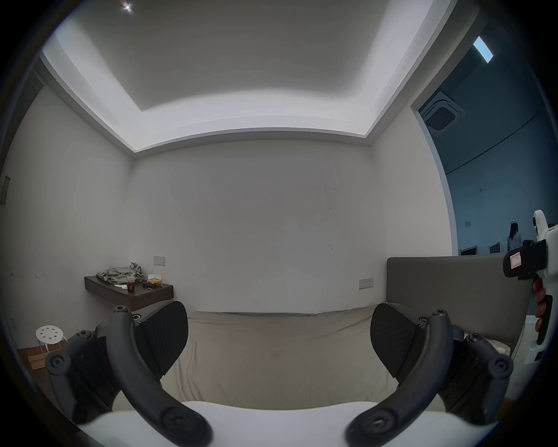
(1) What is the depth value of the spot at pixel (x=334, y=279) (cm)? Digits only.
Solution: 148.7
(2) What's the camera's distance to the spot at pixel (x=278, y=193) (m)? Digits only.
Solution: 1.620
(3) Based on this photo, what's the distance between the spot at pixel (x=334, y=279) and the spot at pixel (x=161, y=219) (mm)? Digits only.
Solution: 1941
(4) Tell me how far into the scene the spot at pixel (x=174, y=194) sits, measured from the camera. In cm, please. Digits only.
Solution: 159.5
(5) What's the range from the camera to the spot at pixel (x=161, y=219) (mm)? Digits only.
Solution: 1543
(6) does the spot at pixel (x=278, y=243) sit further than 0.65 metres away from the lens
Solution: yes
